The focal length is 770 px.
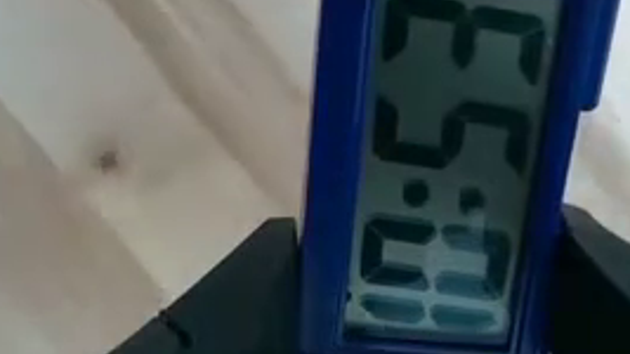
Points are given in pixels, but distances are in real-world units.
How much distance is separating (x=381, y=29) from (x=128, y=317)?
0.121 m

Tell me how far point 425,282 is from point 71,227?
108 millimetres

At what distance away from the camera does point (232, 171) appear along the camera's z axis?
0.192m

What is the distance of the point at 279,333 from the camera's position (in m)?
0.084

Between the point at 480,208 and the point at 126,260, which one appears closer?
the point at 480,208

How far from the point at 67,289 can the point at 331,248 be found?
0.105 metres

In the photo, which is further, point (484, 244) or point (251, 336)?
point (484, 244)

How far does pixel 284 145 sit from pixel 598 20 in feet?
0.387

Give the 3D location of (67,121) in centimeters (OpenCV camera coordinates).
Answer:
(-5.6, -1.3, 17.7)

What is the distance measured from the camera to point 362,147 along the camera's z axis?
0.093m

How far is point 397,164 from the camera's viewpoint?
0.093m

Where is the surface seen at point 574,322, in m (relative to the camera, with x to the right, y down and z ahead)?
(0.030, 0.017, 0.089)

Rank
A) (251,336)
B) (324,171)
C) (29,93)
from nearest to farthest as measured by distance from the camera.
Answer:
(251,336), (324,171), (29,93)

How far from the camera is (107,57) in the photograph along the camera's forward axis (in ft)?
0.589

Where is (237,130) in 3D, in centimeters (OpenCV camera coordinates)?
(-1.9, -1.2, 19.2)

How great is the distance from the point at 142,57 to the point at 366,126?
0.341 ft

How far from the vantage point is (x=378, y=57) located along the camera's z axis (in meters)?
0.089

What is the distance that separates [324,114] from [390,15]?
14 mm

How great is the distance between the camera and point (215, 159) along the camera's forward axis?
0.191 m

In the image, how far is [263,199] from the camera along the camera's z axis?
0.642 feet

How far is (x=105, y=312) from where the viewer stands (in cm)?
18.4

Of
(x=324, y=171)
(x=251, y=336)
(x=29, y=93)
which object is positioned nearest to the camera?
(x=251, y=336)
